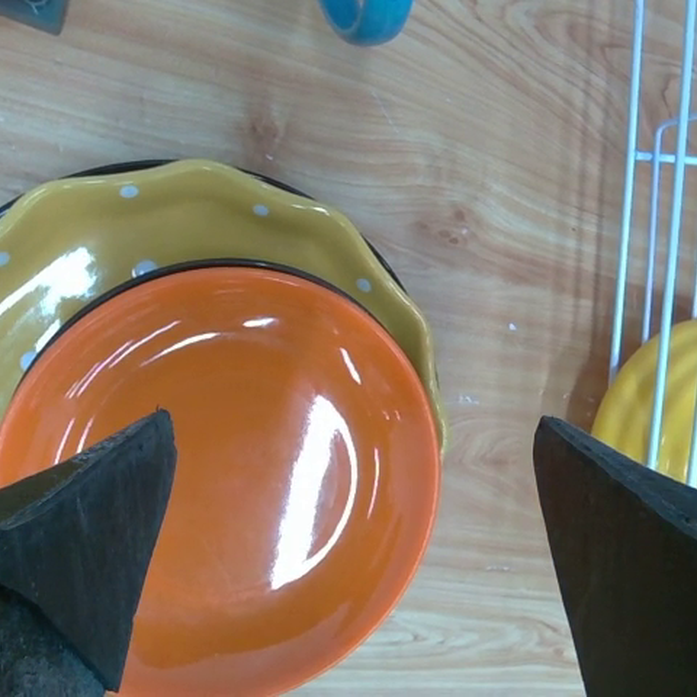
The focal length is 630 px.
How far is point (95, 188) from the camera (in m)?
0.199
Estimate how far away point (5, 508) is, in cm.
8.8
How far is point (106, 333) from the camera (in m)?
0.192
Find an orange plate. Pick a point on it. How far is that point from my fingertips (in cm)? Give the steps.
Where the fingertips would meet: pixel (354, 428), depth ≈ 14.9 cm
Orange plate: pixel (238, 347), depth ≈ 21.3 cm
Forward = object depth - fingertip depth = 21.3 - 14.9 = 6.4 cm
Right of the fingertips ≈ -4.0 cm
Down from the fingertips ≈ -2.0 cm
Straight-line distance = sqrt(forward^2 + right^2 + down^2) = sqrt(6.4^2 + (-4.0)^2 + (-2.0)^2) = 7.8 cm
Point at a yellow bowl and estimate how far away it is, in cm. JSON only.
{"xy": [623, 417], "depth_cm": 27.5}
